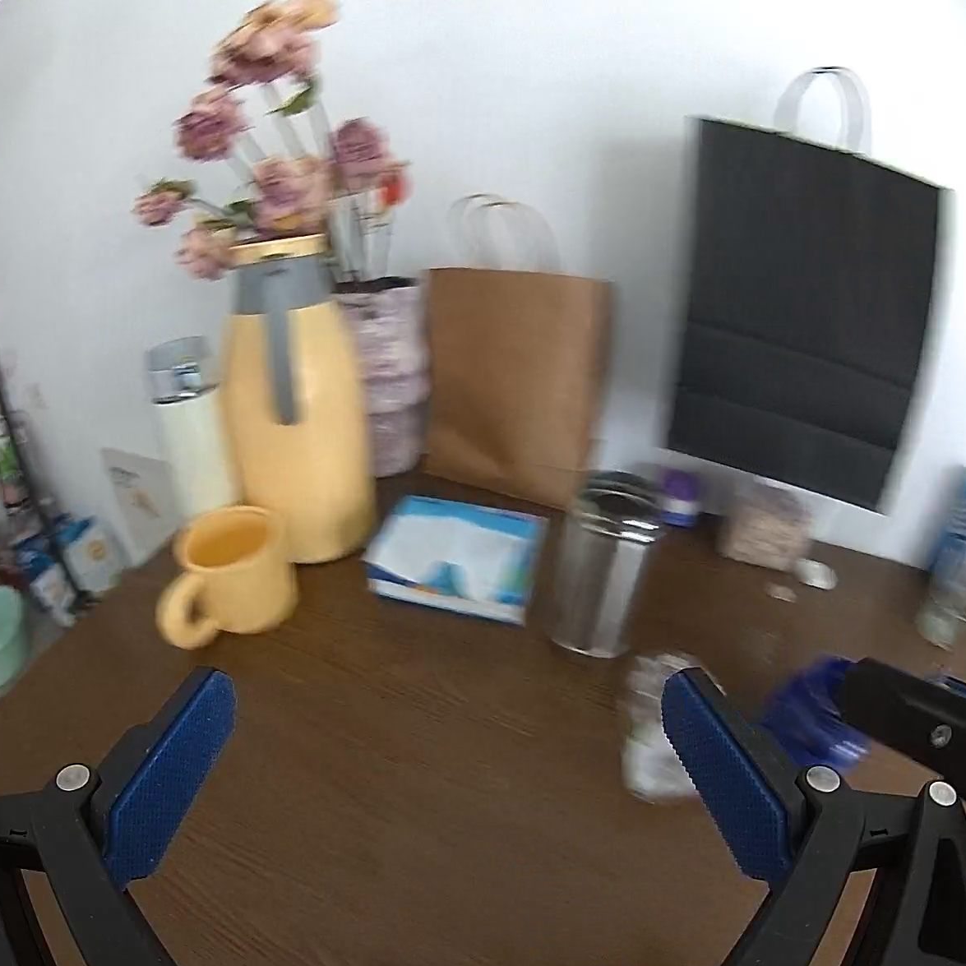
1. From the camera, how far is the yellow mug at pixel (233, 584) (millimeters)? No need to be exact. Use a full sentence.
The camera sees the yellow mug at pixel (233, 584) at a depth of 383 mm.
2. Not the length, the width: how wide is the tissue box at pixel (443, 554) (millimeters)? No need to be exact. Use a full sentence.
The true width of the tissue box at pixel (443, 554) is 133 mm.
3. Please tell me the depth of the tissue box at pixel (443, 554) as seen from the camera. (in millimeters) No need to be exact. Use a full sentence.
Looking through the camera, the tissue box at pixel (443, 554) is about 398 mm away.
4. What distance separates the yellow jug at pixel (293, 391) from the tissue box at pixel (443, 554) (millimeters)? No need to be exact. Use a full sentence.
The yellow jug at pixel (293, 391) and the tissue box at pixel (443, 554) are 174 mm apart.
